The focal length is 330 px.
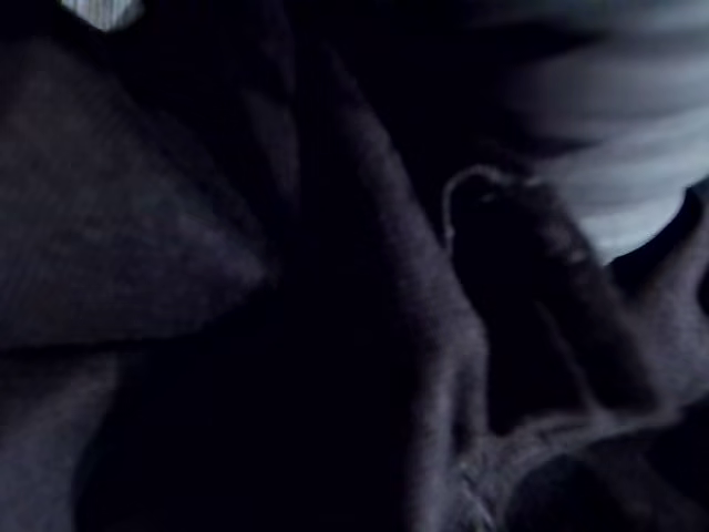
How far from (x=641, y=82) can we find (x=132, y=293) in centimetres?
10.8

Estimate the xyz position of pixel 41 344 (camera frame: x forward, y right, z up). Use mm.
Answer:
(51, -48, -10)

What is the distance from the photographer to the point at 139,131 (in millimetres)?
62

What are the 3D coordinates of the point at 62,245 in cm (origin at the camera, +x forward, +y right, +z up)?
(5.4, -4.8, 0.5)

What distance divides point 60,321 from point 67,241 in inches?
0.51

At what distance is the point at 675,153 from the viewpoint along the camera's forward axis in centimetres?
7.9

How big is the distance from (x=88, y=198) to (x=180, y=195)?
14 mm

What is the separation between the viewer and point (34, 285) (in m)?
0.051

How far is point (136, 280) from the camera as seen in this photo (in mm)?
56

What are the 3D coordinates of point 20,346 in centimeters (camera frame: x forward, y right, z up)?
(4.9, -5.0, -1.0)

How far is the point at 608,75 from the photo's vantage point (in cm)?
7.1

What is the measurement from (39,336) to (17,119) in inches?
1.40

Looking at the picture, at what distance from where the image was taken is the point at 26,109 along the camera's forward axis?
5.5 cm

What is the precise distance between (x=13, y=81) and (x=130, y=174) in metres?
0.023

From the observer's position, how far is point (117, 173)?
0.194 feet

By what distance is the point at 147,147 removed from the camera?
6.1 cm

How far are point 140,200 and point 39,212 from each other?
1.4 cm

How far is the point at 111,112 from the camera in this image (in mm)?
61

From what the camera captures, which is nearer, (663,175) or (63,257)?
(63,257)

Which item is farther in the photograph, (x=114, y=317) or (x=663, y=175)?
(x=663, y=175)
